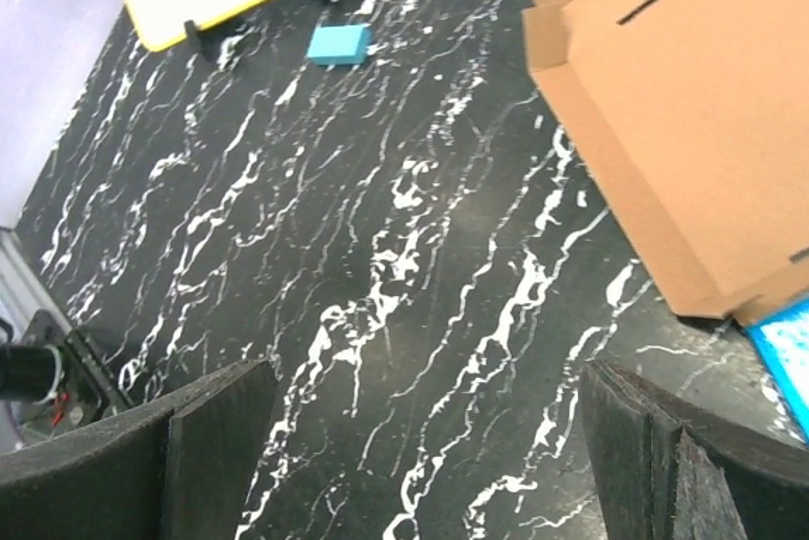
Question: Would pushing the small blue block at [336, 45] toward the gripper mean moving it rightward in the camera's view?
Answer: yes

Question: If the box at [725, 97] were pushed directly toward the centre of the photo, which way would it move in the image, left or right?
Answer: left

